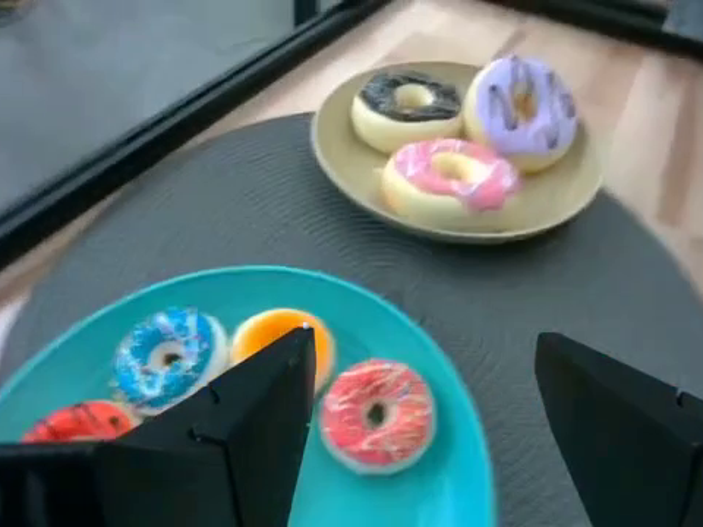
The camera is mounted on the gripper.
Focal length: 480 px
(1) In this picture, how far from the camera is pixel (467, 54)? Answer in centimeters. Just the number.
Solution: 45.6
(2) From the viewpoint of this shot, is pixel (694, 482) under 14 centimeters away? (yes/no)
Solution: yes
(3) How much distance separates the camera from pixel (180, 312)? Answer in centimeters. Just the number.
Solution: 22.2
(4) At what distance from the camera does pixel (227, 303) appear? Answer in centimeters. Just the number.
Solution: 24.1
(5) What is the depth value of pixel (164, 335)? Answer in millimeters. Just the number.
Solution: 216
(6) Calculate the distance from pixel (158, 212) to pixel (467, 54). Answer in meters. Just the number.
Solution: 0.327
